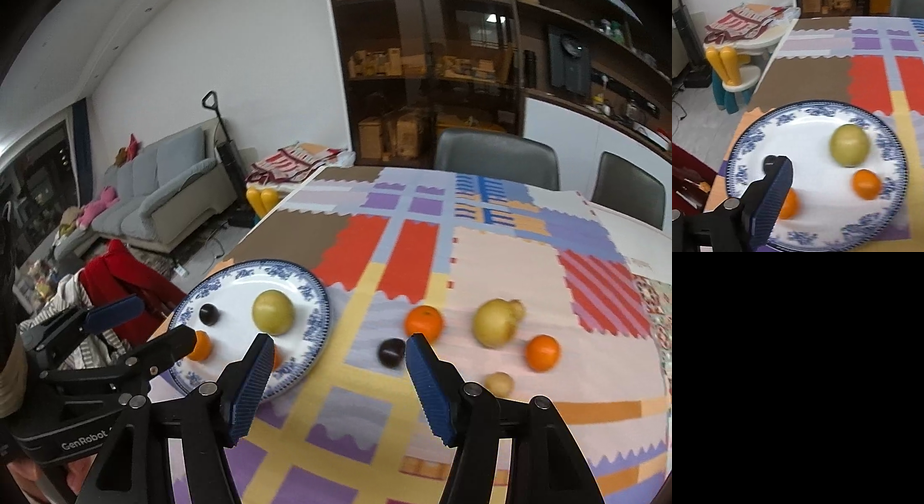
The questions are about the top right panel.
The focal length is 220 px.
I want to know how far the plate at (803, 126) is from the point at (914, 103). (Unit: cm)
17.7
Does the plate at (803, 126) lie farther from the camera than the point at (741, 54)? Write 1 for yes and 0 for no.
0
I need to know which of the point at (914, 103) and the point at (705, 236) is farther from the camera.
point at (914, 103)
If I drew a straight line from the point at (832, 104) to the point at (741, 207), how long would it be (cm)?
25.9
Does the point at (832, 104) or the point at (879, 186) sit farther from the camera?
point at (832, 104)
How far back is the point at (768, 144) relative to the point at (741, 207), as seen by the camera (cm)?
21.5
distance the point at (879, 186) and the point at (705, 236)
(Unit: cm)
18.6
